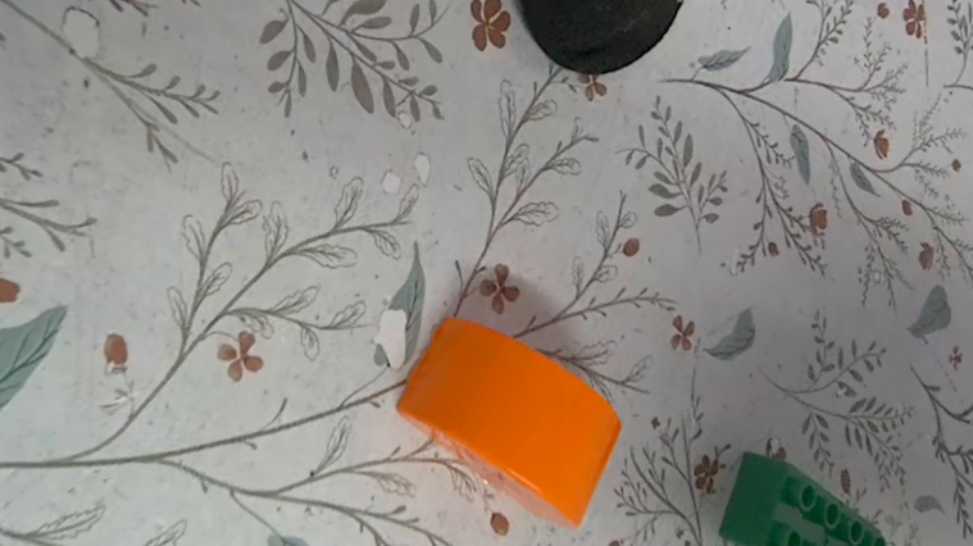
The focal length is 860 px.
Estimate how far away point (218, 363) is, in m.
0.228
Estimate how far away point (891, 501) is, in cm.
36.4
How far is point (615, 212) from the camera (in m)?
0.295
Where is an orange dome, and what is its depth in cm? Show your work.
Location: (510, 418)
Opposite edges: (417, 364), (606, 470)
Apparent span = √((606 - 417)² + (470 - 364)²) = 217 px
Real span ≈ 6.0 cm
Distance = focal length × real span / apparent span = 860 × 6.0 / 217 = 23.8 cm
